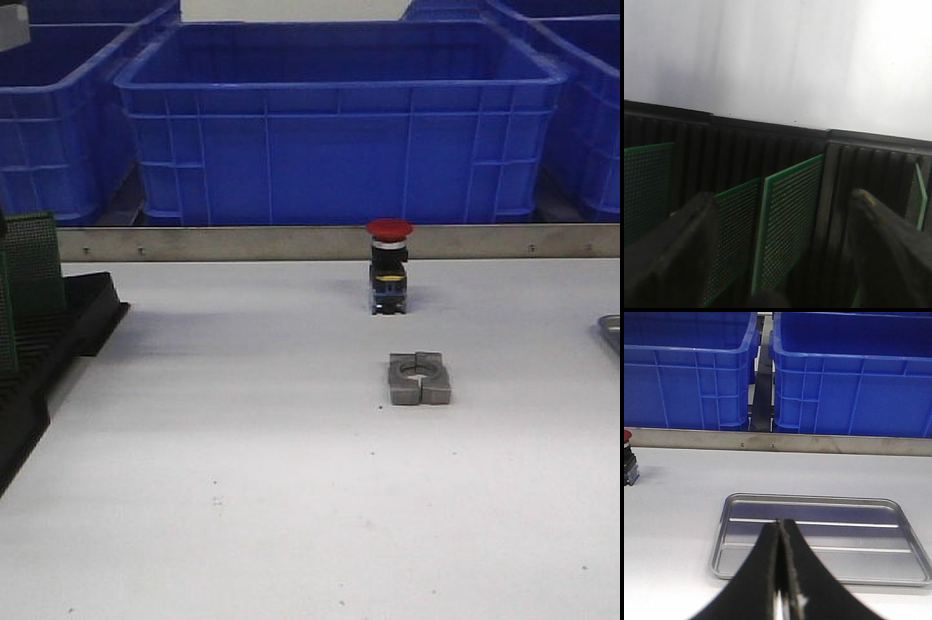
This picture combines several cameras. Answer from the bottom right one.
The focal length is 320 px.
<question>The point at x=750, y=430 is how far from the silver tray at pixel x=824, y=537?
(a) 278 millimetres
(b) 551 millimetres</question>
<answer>a</answer>
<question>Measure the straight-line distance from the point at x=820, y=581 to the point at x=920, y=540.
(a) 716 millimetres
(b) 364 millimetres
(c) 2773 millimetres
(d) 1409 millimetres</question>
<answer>b</answer>
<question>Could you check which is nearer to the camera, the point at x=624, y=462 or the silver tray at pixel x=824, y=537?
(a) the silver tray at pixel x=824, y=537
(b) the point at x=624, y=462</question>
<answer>a</answer>
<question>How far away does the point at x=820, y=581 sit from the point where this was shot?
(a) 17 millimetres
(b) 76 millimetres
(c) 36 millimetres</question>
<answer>b</answer>
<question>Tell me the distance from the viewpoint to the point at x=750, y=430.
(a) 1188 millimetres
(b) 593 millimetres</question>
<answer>b</answer>
